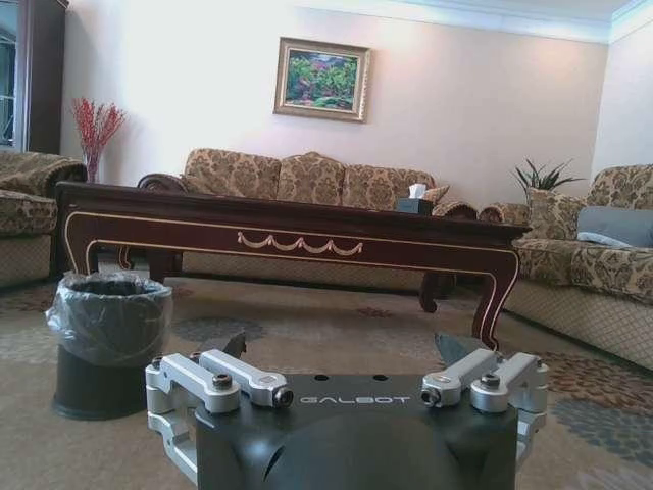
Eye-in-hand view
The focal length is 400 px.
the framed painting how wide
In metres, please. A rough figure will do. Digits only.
0.8
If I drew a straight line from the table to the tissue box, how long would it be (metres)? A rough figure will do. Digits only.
0.6
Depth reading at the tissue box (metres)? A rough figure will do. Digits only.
1.8
